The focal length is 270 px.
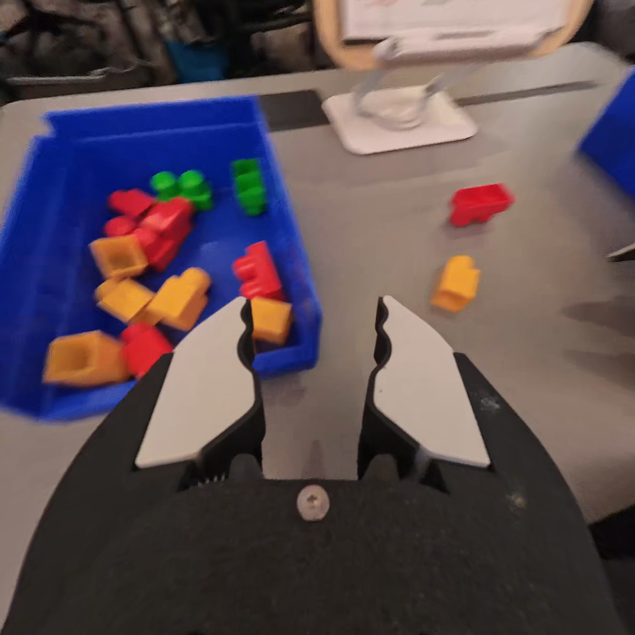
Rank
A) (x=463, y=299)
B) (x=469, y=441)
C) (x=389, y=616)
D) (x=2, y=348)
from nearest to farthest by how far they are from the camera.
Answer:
1. (x=389, y=616)
2. (x=469, y=441)
3. (x=2, y=348)
4. (x=463, y=299)

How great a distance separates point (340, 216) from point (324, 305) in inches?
5.47

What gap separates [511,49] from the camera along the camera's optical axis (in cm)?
31.9

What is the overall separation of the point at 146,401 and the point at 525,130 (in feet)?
2.16

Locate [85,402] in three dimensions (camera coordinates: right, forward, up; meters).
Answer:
(-0.169, 0.194, -0.062)

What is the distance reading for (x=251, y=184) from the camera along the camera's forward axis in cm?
33.1

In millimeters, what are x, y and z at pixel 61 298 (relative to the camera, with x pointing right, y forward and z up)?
(-218, 226, 16)

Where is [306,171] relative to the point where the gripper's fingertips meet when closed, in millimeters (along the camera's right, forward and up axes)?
(-15, 252, 208)

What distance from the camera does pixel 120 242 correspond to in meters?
0.26

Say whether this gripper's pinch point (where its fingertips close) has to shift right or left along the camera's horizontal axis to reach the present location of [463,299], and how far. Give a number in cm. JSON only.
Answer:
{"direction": "right", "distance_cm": 15.2}

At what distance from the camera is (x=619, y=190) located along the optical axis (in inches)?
15.54

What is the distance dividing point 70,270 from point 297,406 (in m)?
0.24

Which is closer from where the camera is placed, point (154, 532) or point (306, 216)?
point (154, 532)

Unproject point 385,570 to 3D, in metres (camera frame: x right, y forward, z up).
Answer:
(0.010, 0.041, -0.039)

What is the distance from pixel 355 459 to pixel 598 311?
0.32 meters

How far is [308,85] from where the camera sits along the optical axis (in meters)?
0.50

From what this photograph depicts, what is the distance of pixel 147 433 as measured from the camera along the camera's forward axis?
65 millimetres

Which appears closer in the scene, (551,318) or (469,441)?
(469,441)

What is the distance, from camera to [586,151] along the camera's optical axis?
424 mm

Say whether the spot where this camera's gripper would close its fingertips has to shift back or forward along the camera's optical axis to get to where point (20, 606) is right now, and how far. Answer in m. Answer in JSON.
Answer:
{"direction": "back", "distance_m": 0.102}

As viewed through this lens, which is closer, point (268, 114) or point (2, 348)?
point (2, 348)

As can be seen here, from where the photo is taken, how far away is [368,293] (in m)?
0.30

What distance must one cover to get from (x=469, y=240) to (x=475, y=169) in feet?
0.49

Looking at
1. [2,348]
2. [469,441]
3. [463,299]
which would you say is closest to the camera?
[469,441]

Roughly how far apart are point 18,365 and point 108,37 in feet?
10.21

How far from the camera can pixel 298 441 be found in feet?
0.77

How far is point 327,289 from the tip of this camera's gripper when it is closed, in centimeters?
16.3
